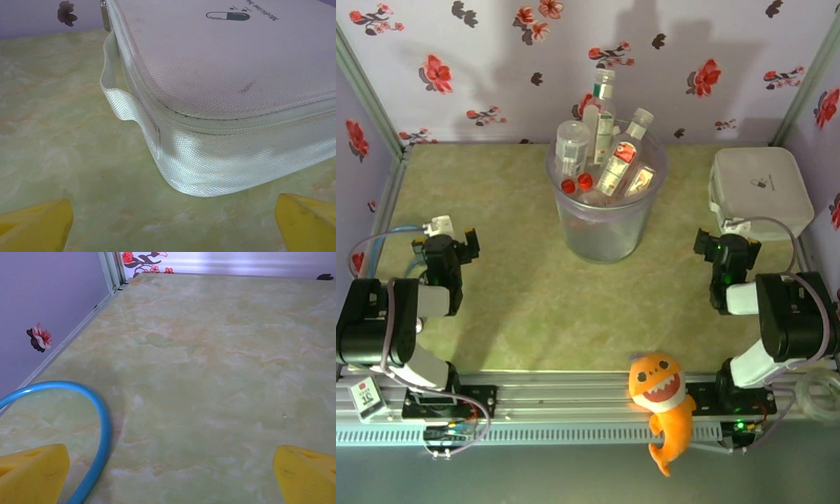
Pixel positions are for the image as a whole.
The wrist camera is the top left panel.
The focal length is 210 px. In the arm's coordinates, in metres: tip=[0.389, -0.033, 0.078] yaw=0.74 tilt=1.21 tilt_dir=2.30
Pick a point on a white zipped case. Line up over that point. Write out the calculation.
White zipped case: pixel (220, 79)
Spot straight below the gripper: (172, 246)
Error right in the picture ~ 0.028 m
Error up in the picture ~ 0.061 m
Picture right, in the arm's axes = (cos(yaw), sin(yaw)) = (cos(0.74), sin(0.74)) = (0.738, 0.674)
Picture up, in the arm's axes = (-sin(yaw), cos(yaw)) = (-0.674, 0.738)
Move = error right * picture right + error up * picture up = 0.028 * (0.738, 0.674) + 0.061 * (-0.674, 0.738) = (-0.020, 0.064) m
Goal = tip + move = (0.389, -0.033) + (-0.020, 0.064) = (0.369, 0.031) m
Distance to move = sqrt((-0.020)**2 + 0.064**2) = 0.067 m
Lined up to begin with (within 0.02 m)? 0.067 >= 0.02, so no
